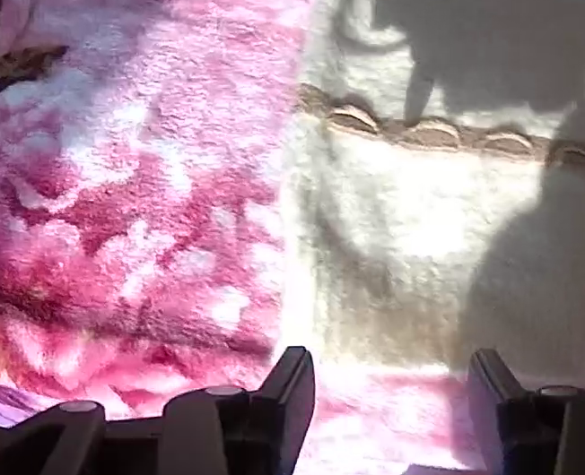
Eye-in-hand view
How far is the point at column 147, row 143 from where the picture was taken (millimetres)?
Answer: 280
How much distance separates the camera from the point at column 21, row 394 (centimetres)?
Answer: 26.2
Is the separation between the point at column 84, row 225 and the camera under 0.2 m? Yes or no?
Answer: no
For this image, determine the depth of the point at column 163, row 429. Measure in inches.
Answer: 3.7
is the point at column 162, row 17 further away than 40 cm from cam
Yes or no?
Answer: no
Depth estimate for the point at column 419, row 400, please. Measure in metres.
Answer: 0.268
